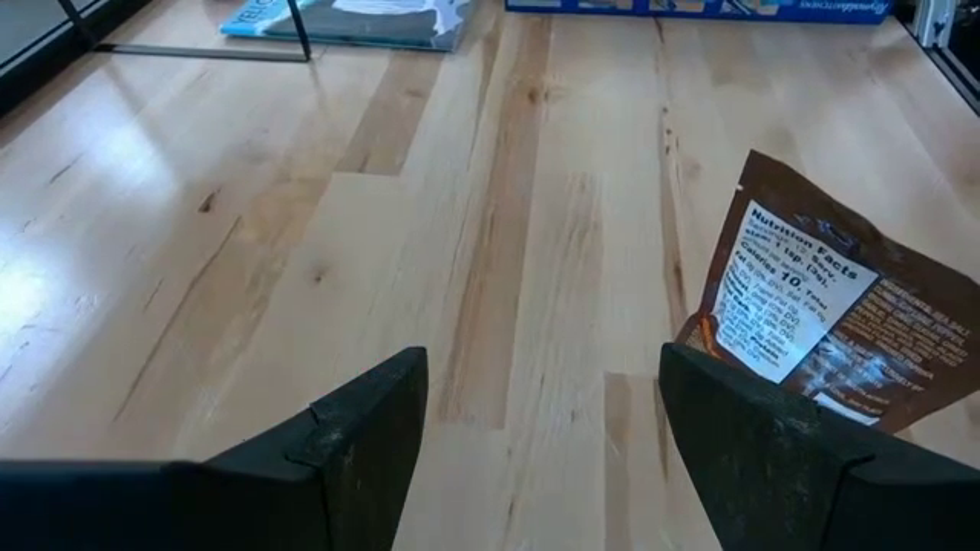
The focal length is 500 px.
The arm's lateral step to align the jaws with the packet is 9.3 centimeters to the right.
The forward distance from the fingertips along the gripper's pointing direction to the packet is 4.1 centimeters.
